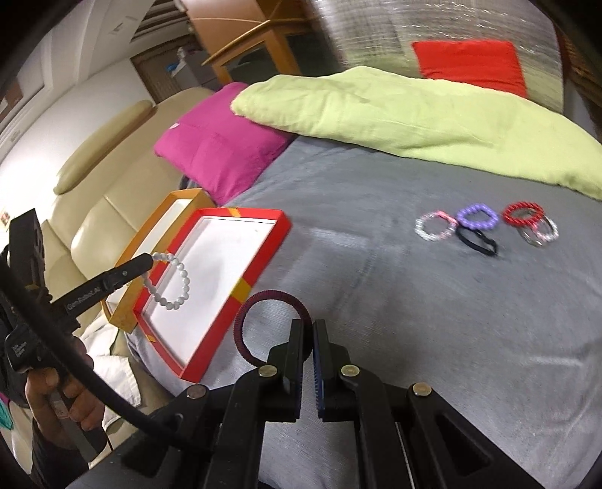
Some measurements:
Comparing how far the spot at (270, 284) and the spot at (436, 254) are from the camera, the nearer is the spot at (436, 254).
Seen from the camera, the spot at (204, 197) lies further off than the spot at (354, 274) by about 8 in.
The z-distance from the camera to the spot at (440, 275) is 8 in.
For the spot at (430, 228) versus the spot at (146, 279), the deeper object is the spot at (430, 228).
